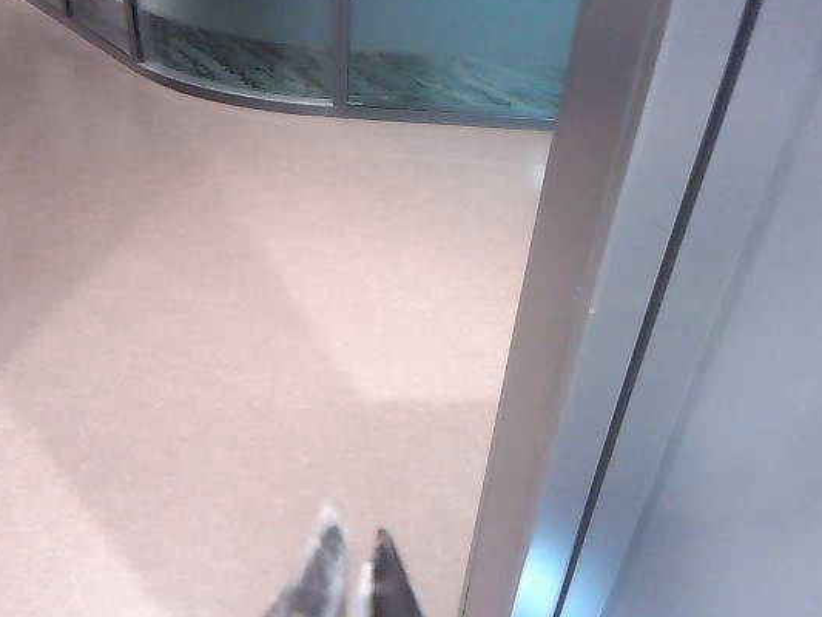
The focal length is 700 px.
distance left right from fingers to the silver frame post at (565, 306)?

Right by 6.3 cm.

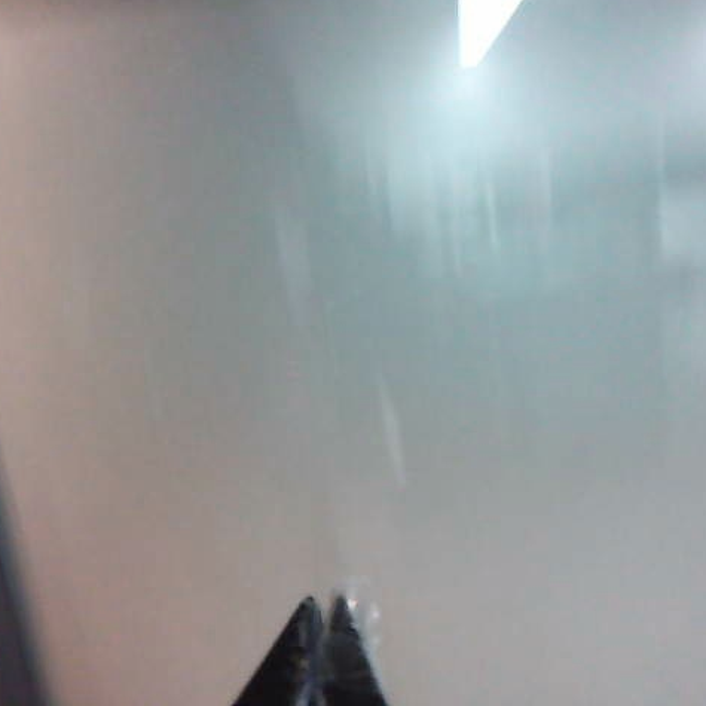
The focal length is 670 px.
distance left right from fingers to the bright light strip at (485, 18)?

Right by 4.8 cm.

